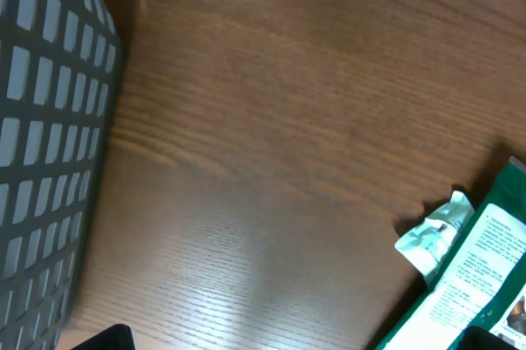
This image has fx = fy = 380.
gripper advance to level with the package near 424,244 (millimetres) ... 236
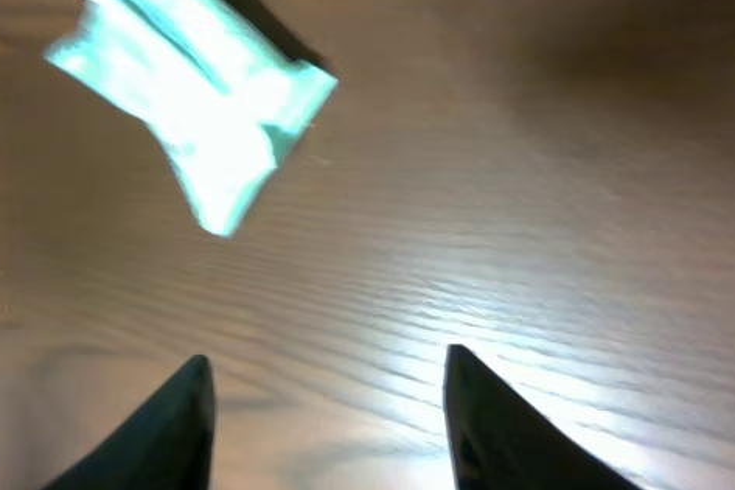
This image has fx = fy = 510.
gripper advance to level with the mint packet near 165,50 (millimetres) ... 151
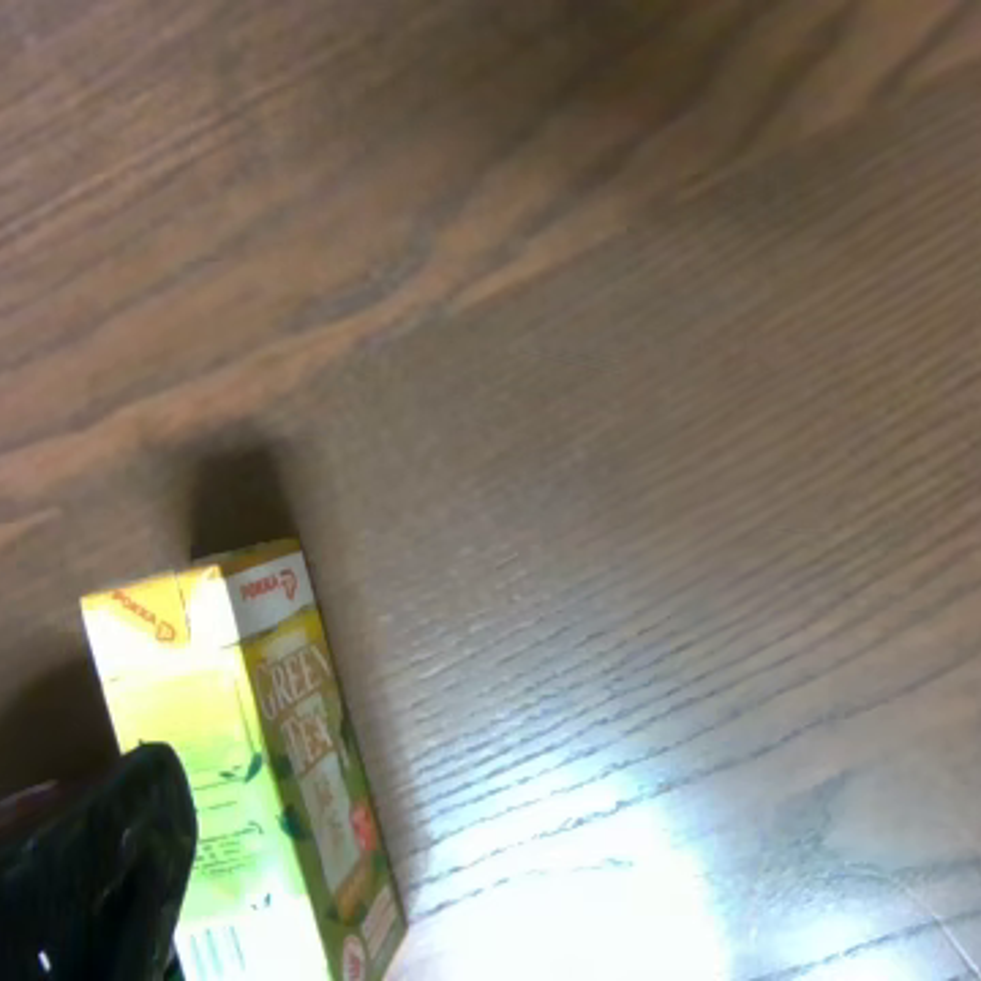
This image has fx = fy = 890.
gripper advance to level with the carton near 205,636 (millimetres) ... 113
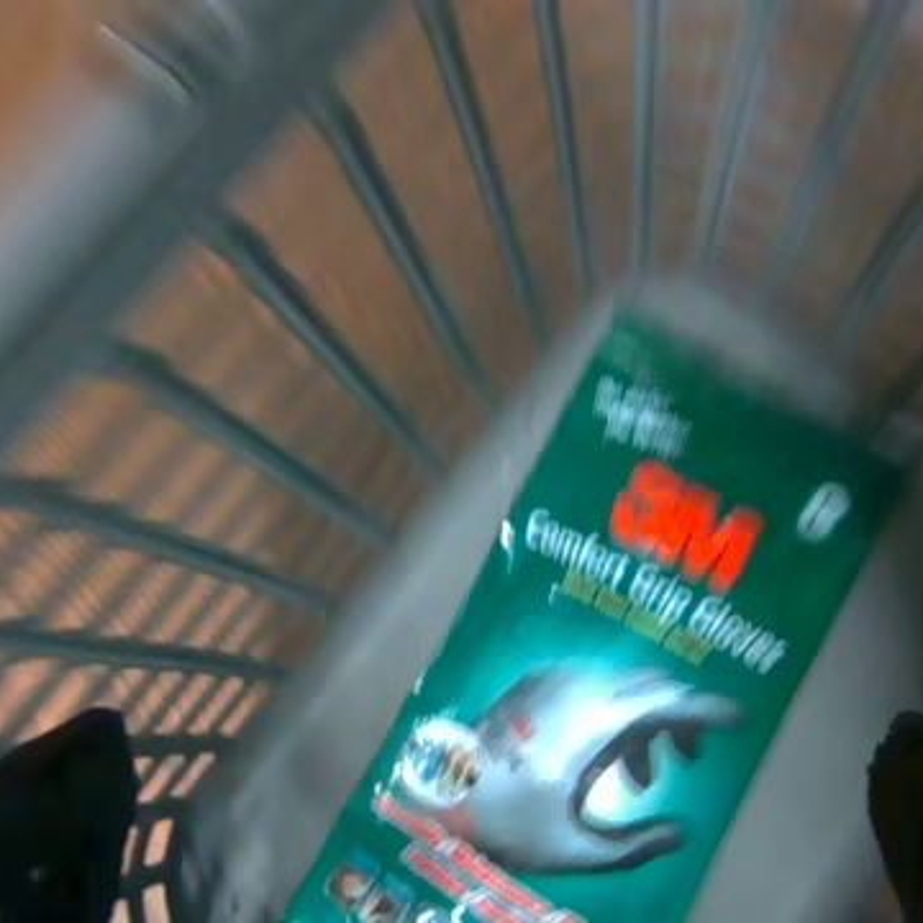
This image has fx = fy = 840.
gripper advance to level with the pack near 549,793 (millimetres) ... 167
